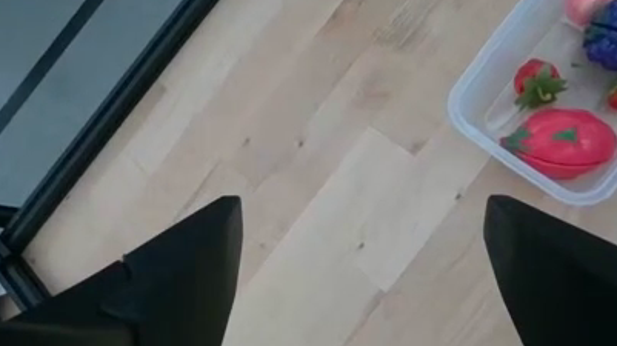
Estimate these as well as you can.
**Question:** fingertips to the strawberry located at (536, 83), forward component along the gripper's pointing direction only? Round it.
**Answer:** Approx. 10 inches.

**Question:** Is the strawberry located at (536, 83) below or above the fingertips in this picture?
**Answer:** Above.

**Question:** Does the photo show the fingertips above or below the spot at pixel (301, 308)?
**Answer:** Above.

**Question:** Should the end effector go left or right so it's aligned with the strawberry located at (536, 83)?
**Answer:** Right.

